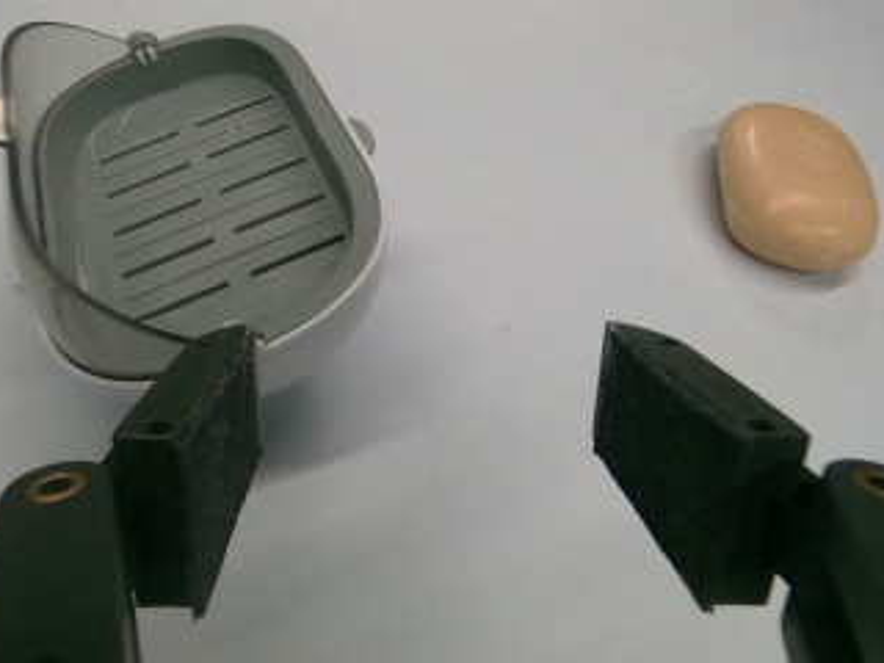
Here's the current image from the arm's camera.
What does the peach-coloured soap bar at column 796, row 180 measure across? I need it in cm. No need to be exact. Digits only.
6
